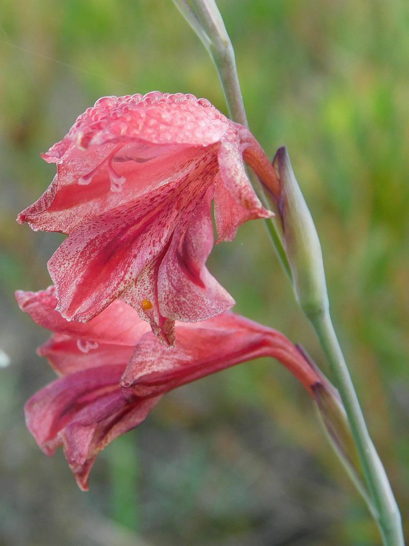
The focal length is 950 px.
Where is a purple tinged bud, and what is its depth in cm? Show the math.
Position in the image: (300, 240)
Edges: (279, 148), (317, 313)
Apparent size = sqrt((317 - 279)^2 + (313 - 148)^2) = 169 px
True size ≈ 3.6 cm
Depth = focal length * true size / apparent size = 950 * 3.6 / 169 = 20.2 cm
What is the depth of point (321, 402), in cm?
22.8
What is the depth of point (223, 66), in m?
0.20
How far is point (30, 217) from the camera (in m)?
0.19
